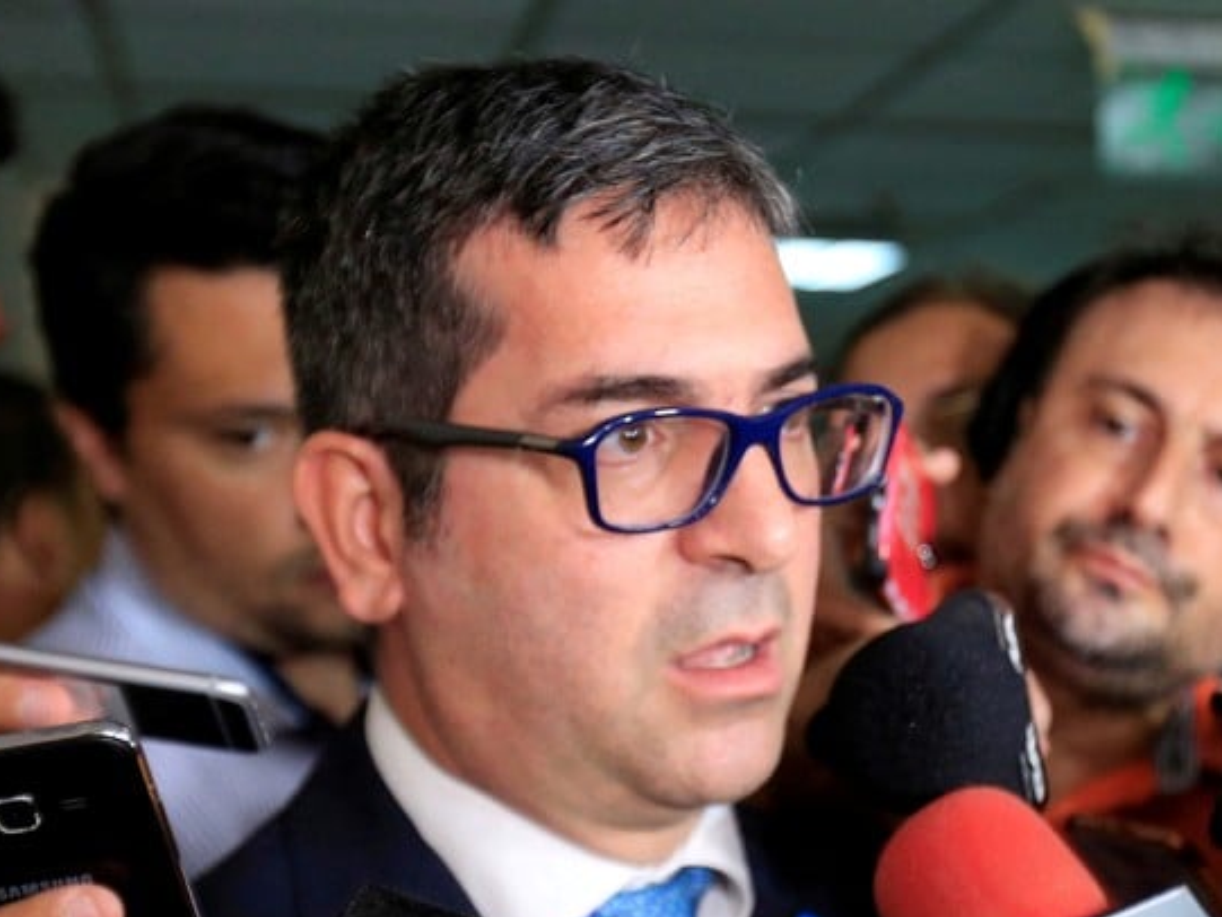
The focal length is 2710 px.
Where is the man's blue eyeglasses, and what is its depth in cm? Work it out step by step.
Position in the image: (705, 455)
Edge pixels: (371, 432), (891, 446)
Size in pixels = √((891 − 371)² + (446 − 432)²) = 520 px
Real size ≈ 17.4 cm
Distance = focal length × real size ÷ size in pixels = 2710 × 17.4 ÷ 520 = 90.7 cm
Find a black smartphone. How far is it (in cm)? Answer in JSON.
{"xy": [120, 687], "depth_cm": 90.0}
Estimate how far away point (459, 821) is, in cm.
97.0
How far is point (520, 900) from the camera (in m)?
0.96
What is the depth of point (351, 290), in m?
0.96
